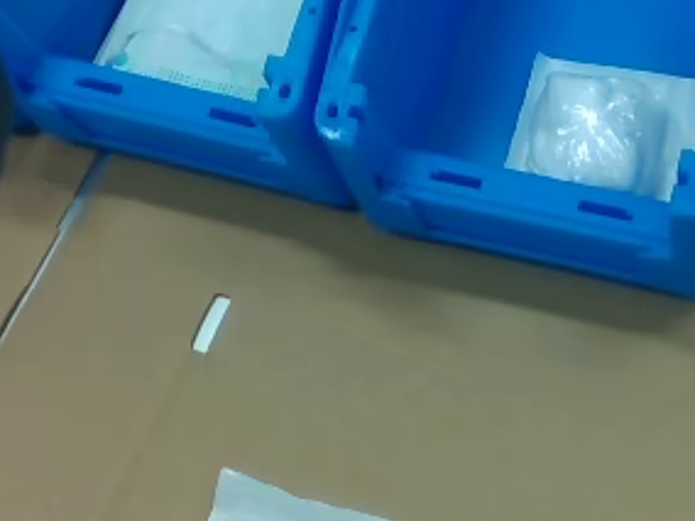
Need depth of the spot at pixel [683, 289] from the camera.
59.6 cm
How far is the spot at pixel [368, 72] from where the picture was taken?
56.3 cm
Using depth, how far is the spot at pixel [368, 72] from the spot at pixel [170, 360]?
15.5 cm
